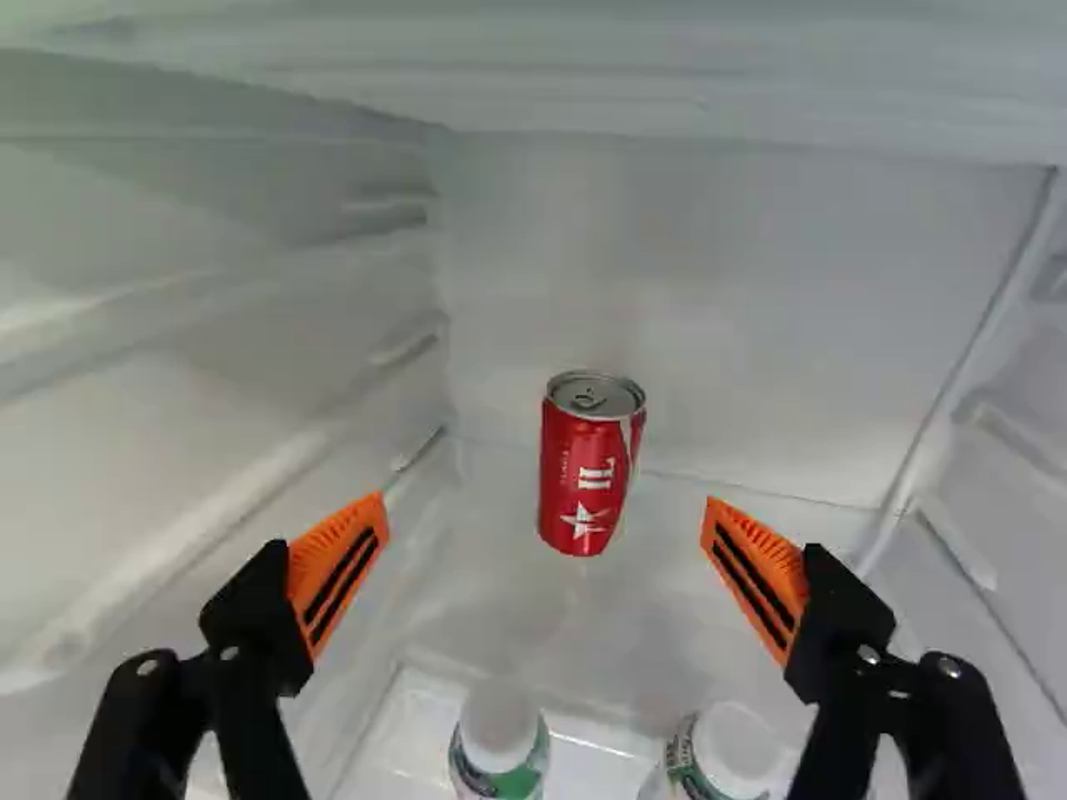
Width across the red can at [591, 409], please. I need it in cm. Roughly 5.1 centimetres
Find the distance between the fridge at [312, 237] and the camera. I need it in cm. Roughly 18.5 centimetres
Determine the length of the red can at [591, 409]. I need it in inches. Roughly 4.3 inches
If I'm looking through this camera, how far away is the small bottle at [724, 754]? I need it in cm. Roughly 19.7 centimetres
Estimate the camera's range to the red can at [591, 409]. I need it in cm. Roughly 20.4 centimetres
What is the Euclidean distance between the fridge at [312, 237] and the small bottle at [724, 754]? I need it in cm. Roughly 32.2 centimetres
